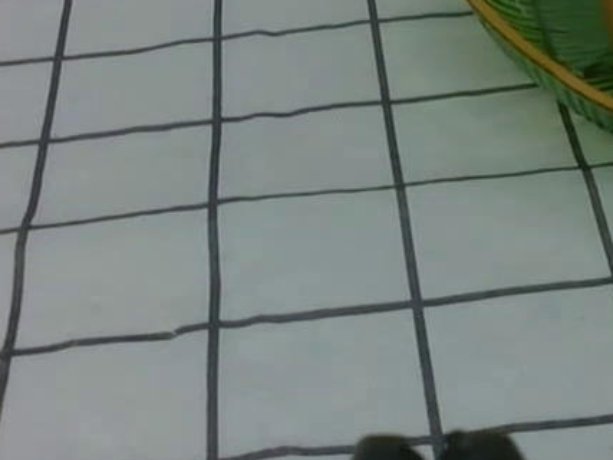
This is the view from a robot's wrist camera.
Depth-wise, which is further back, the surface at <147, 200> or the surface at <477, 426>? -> the surface at <147, 200>
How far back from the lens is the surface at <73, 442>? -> 286 mm
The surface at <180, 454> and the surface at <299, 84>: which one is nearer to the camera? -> the surface at <180, 454>
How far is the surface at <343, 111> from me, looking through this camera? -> 359 mm
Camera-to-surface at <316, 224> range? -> 326 mm
